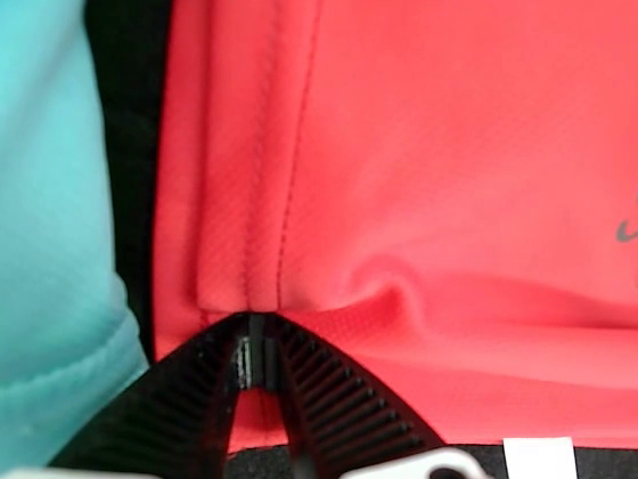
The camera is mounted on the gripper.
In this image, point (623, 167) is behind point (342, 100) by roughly 23mm.
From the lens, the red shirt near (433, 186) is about 134mm away.
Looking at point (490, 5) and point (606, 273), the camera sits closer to point (490, 5).
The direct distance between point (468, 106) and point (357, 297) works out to 57mm.
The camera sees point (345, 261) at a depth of 130mm.
